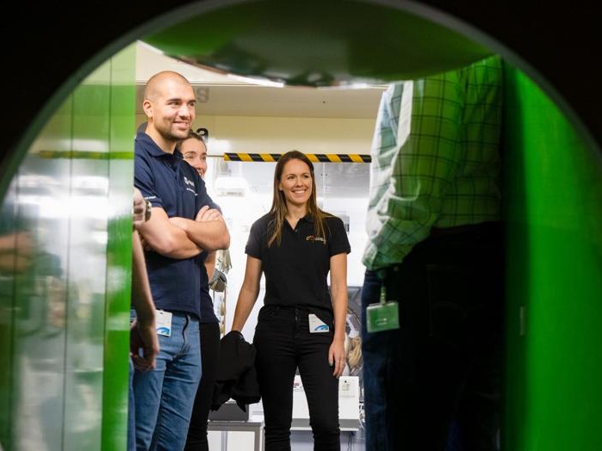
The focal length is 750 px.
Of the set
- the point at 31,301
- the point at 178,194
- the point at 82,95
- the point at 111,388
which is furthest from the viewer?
the point at 178,194

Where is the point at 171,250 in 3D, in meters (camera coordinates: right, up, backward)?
(-0.38, -0.07, -2.22)

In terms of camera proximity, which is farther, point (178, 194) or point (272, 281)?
point (272, 281)

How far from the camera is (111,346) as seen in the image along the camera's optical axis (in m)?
1.77

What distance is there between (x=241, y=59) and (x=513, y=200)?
691mm

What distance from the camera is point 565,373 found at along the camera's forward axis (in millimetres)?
1230

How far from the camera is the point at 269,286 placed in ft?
9.47

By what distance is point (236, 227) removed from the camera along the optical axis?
700 cm

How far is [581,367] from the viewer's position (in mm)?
1151

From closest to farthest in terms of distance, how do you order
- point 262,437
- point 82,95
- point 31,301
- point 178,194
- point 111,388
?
point 31,301
point 82,95
point 111,388
point 178,194
point 262,437

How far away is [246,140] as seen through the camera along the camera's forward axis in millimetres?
4991

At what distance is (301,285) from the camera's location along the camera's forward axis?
287 cm

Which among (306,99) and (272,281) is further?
(306,99)

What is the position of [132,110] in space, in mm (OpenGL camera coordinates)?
(-437, 298, -1950)

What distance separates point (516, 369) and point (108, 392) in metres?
0.93

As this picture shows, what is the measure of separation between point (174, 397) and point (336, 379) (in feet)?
2.66

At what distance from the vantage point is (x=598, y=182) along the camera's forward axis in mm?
1033

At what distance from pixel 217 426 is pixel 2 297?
3232 mm

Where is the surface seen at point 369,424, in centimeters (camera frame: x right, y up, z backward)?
(13, -38, -145)

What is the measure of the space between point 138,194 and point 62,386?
711 mm

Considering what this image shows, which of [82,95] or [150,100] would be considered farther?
[150,100]

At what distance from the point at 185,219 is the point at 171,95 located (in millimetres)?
420

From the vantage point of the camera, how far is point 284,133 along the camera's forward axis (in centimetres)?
500
